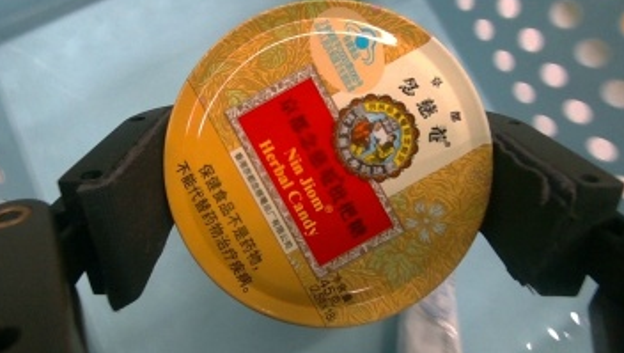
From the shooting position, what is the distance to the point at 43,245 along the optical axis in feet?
0.179

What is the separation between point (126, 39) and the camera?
16.5cm

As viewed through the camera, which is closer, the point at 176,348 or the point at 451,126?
the point at 451,126

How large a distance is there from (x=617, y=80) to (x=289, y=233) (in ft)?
0.372

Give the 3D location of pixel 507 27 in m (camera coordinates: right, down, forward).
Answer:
(0.073, -0.056, 0.145)

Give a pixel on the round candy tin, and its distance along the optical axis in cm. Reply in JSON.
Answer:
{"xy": [327, 162], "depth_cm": 7.4}

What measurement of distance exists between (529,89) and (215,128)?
0.424 ft

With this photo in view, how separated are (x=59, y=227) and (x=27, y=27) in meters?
0.149

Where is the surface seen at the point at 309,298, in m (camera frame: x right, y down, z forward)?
(-0.001, 0.024, 0.075)

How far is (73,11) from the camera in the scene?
0.165 metres

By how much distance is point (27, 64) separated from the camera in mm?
160

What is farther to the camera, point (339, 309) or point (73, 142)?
point (73, 142)

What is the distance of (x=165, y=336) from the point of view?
0.482 feet

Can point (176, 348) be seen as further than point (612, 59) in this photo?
Yes

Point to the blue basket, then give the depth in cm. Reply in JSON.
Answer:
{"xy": [96, 54], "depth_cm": 16.3}

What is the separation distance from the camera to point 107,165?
6.5 centimetres

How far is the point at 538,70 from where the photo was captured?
0.465ft

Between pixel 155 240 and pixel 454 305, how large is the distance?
4.24 inches

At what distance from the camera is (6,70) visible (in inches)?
6.25
